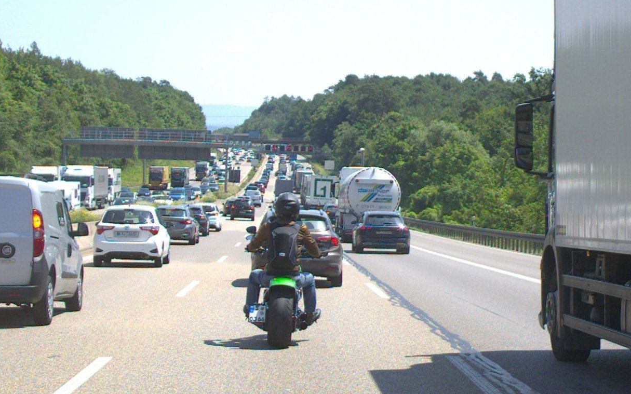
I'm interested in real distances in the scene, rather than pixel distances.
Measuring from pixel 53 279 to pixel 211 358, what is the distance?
4330 millimetres

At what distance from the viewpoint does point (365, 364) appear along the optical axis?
686 inches

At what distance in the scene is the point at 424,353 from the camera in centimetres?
1883

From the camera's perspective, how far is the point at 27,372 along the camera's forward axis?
1639 cm

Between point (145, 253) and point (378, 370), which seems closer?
point (378, 370)

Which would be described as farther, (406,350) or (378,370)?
(406,350)

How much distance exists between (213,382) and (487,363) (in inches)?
127

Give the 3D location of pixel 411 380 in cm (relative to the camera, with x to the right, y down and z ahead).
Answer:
(86, 163, 1588)

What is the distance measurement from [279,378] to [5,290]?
6.40 m

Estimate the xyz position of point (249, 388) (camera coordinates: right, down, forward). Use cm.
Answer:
(-56, 161, 1504)

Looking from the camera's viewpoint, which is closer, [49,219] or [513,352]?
[513,352]

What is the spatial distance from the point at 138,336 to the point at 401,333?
3262mm

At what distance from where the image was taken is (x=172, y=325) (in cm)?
2285

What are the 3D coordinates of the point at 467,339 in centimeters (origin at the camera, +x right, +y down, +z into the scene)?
(176, 165, 2059)

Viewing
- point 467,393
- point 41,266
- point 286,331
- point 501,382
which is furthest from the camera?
point 41,266

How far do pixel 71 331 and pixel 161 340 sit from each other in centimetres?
201

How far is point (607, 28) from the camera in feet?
49.1

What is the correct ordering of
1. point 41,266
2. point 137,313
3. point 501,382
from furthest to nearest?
point 137,313, point 41,266, point 501,382

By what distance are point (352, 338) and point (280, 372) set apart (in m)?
4.37

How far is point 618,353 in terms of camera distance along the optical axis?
54.1 feet

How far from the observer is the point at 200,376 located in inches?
628

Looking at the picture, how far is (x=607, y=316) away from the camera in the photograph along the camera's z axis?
635 inches

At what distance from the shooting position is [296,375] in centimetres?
1611
